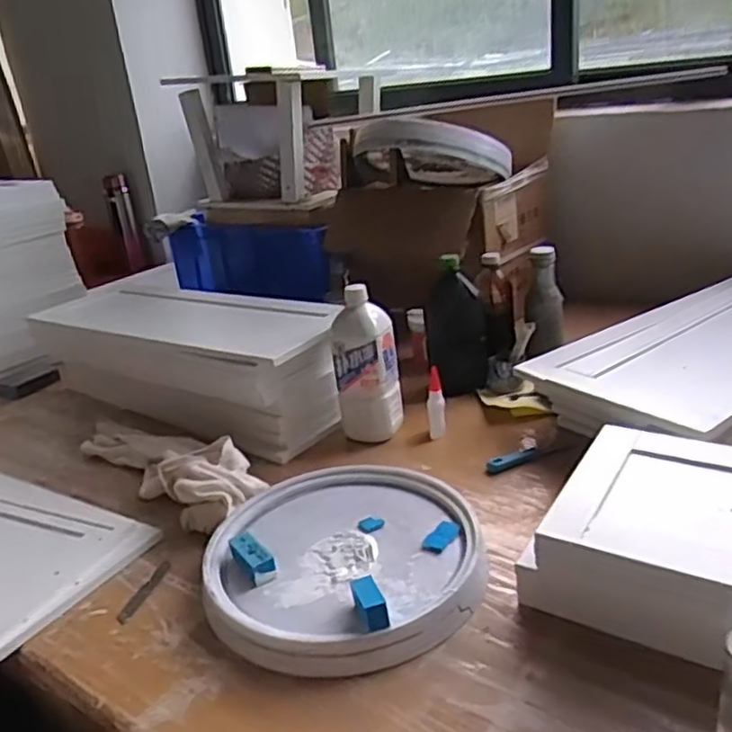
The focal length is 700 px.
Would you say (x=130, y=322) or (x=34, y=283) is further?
(x=34, y=283)

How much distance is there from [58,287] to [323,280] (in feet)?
1.90

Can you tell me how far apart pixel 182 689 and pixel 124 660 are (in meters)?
0.08

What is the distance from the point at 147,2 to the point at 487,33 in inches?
40.34

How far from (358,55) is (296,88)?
0.72 metres

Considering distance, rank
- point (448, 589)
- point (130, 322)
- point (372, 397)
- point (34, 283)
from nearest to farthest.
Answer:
point (448, 589) → point (372, 397) → point (130, 322) → point (34, 283)

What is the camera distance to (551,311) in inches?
47.07

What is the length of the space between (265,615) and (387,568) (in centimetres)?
13.6

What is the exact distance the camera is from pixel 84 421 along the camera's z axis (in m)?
1.26

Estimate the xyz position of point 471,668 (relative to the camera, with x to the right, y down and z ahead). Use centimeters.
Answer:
(9.5, 27.2, 62.6)

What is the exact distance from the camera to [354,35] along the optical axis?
200.2 centimetres

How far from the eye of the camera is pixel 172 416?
4.059 feet

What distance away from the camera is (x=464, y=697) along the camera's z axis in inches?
23.67

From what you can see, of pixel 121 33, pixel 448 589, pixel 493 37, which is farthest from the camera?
pixel 121 33

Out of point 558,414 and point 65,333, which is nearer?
point 558,414

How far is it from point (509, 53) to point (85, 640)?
1578mm

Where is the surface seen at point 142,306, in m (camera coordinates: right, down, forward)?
(-0.442, -0.118, 1.381)

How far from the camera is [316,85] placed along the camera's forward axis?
169.0cm

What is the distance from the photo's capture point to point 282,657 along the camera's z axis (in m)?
0.65

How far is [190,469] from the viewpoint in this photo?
88.7 centimetres

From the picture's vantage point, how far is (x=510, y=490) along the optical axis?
89.5cm

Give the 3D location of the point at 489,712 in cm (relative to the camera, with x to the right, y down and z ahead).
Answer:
(10.4, 29.0, 58.4)

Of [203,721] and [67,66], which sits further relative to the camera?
[67,66]
